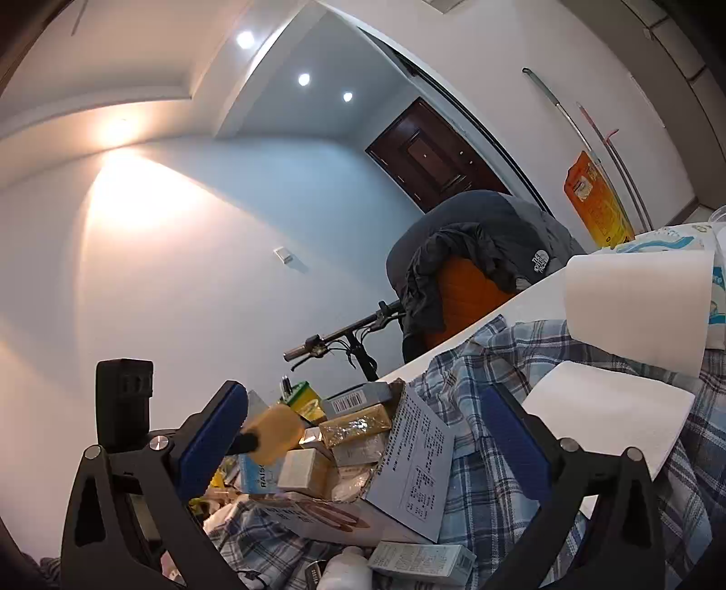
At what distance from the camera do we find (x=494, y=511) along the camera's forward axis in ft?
0.497

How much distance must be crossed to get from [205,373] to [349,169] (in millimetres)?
2717

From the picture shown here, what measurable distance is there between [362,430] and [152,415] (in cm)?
90.3

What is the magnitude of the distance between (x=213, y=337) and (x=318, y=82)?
2.394 m

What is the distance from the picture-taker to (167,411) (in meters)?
0.732

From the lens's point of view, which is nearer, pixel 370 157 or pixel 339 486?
pixel 339 486

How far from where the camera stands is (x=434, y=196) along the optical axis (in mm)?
3739

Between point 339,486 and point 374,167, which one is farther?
point 374,167

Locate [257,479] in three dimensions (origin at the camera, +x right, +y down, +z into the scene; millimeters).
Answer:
(-119, 201, 257)

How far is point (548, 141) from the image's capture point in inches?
36.15

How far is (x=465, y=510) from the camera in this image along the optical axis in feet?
0.570

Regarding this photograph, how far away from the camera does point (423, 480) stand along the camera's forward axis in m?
0.191

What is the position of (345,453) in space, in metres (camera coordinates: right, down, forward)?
(-0.014, 0.125, 0.208)

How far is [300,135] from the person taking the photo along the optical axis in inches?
102.69

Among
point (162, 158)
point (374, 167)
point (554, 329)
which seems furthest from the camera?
point (374, 167)

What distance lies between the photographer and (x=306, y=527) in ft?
0.747

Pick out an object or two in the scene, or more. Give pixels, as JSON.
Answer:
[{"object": "small white-and-teal carton", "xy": [422, 561]}]

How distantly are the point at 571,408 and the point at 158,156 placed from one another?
77.84 inches
